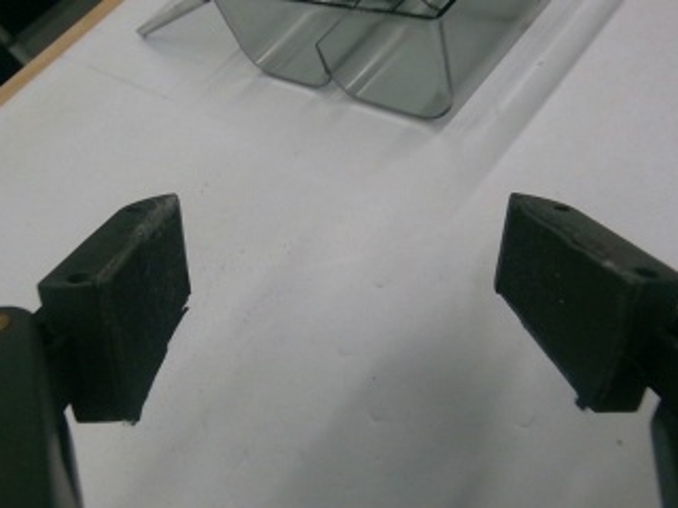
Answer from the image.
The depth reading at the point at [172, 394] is 150mm.
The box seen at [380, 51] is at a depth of 201mm.
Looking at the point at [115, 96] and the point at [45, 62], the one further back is the point at [45, 62].
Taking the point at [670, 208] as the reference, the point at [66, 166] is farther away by 115mm.
